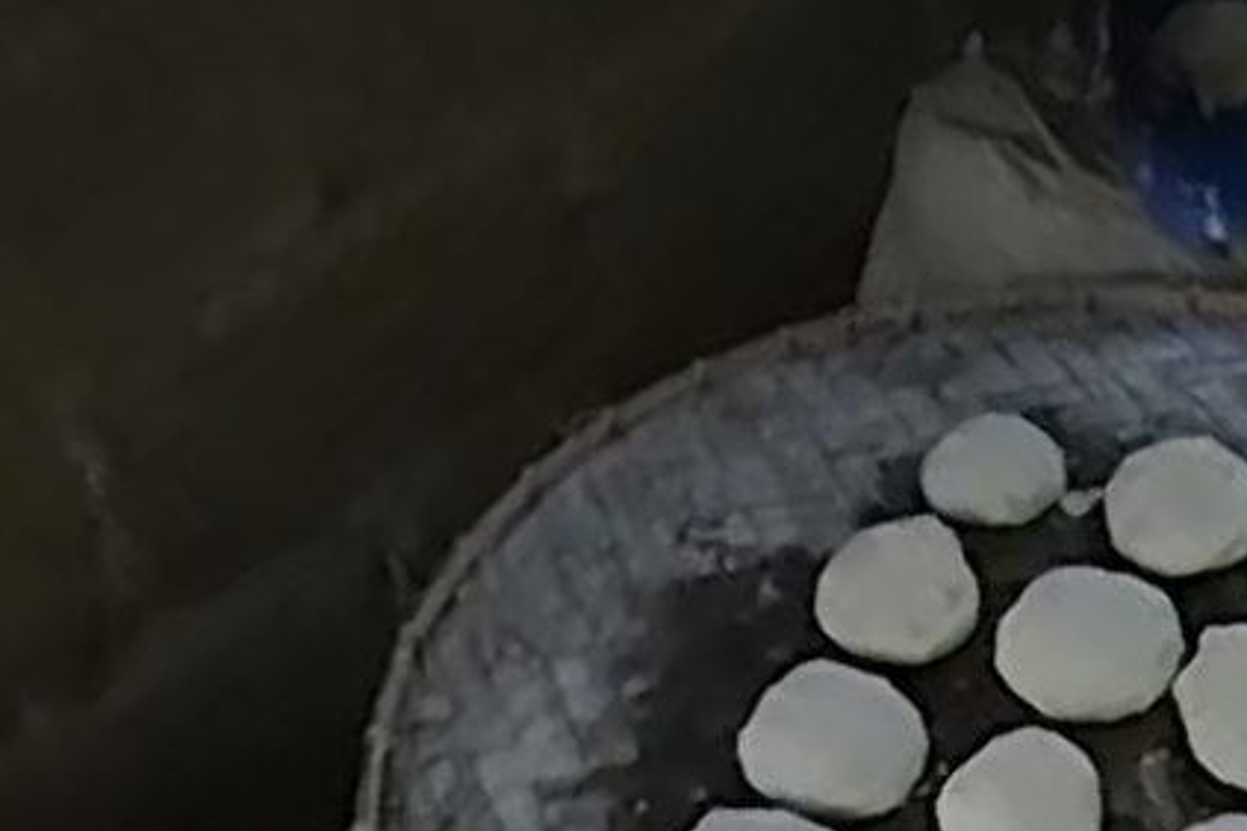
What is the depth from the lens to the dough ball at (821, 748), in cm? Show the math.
Opposite edges: (736, 738), (929, 738)
Physical size across the view ≈ 8.8 cm
Apparent size = 929 - 736 = 193 px
Focal length ≈ 2150 px
Depth = focal length · physical size / apparent size = 2150 · 8.8 / 193 = 98.0 cm
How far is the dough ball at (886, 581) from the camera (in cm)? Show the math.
Opposite edges: (813, 595), (980, 595)
Physical size across the view ≈ 8.1 cm
Apparent size = 980 - 813 = 167 px
Depth = focal length · physical size / apparent size = 2150 · 8.1 / 167 = 104.3 cm
